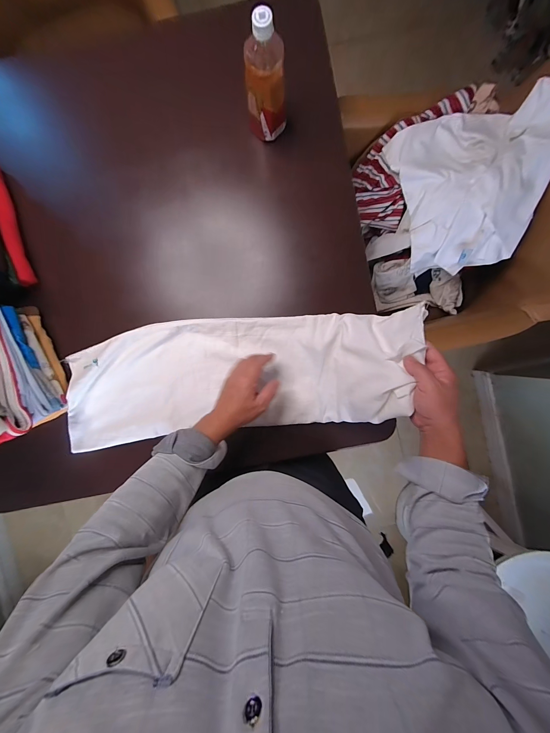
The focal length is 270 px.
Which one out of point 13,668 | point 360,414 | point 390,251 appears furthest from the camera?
point 390,251

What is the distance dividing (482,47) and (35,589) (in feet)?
8.159

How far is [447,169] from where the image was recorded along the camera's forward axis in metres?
0.668

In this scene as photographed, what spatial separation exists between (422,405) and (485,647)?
0.260 metres

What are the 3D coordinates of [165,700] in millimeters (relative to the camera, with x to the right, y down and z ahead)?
(-64, 196, 159)

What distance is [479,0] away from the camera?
1.382m

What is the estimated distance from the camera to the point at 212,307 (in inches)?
25.05

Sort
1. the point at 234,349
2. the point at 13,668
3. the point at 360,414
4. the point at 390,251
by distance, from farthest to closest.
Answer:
the point at 390,251, the point at 234,349, the point at 360,414, the point at 13,668

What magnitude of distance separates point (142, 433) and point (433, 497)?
1.889ft

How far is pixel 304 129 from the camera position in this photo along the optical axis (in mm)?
579

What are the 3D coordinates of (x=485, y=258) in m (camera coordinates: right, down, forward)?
(0.568, -0.292, 0.730)

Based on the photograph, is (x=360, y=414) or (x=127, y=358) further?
(x=127, y=358)

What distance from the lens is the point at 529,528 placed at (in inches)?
48.47

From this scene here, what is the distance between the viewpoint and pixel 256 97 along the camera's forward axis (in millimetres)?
490

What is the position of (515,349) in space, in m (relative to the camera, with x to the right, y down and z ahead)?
(1.195, -0.082, 1.344)

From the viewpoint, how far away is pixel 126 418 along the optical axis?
615 mm

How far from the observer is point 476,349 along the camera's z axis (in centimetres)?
127.7

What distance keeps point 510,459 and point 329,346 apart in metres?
1.266

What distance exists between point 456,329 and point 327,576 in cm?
78.6

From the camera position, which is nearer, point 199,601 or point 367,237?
point 199,601

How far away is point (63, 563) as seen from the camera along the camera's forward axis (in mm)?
300

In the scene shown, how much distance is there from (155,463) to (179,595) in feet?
0.704
